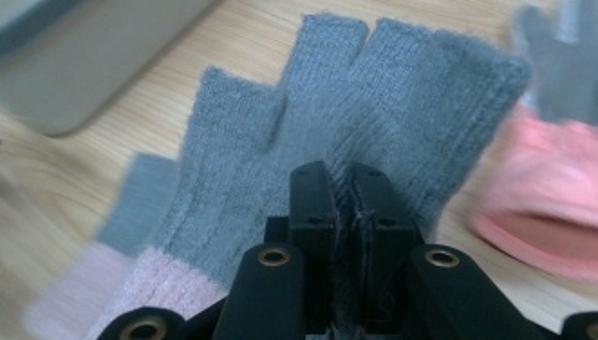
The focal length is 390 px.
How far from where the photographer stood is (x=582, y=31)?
0.247 meters

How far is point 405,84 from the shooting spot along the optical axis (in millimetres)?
111

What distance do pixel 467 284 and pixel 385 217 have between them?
0.063 feet

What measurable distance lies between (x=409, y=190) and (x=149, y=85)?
0.256 meters

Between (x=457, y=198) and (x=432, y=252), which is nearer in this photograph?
(x=432, y=252)

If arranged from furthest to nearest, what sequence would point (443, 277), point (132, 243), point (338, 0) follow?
1. point (338, 0)
2. point (132, 243)
3. point (443, 277)

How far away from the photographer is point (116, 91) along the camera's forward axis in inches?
11.48

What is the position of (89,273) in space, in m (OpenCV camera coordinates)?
(-0.112, 0.056, 0.207)

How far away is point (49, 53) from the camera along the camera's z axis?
0.234m

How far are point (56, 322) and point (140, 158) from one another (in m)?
0.105

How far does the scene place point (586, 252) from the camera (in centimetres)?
18.2

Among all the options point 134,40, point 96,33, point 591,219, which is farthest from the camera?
point 134,40

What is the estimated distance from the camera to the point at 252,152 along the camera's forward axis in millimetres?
119

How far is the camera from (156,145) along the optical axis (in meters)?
0.267

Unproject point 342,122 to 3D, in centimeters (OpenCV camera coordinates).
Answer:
(1.2, -1.3, 10.9)

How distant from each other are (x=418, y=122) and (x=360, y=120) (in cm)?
1.6

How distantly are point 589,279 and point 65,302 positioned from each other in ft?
0.839

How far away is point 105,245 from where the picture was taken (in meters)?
0.214

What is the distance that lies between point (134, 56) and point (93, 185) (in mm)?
102

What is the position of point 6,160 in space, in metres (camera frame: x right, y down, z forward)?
(-0.206, -0.007, 0.273)

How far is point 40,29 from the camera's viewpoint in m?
0.222

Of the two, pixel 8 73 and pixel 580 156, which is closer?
pixel 580 156
